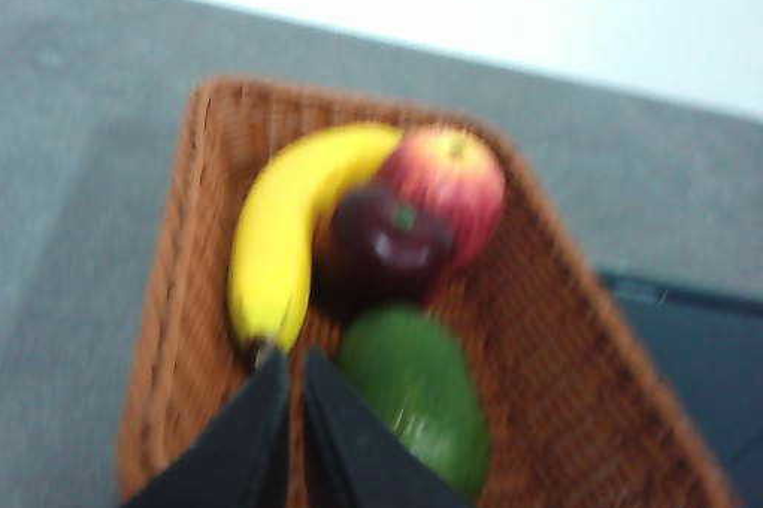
left/right shift for the brown wicker basket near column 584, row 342 ... right: 11.9 cm
L/R offset from the jaws to the dark maroon fruit ... right: 3.6 cm
wrist-cam fingertip alignment to the avocado ... right: 4.1 cm and down: 7.0 cm
sideways move to the red-orange apple ... right: 7.5 cm
lateral gap from the jaws to the yellow banana ... left: 0.6 cm
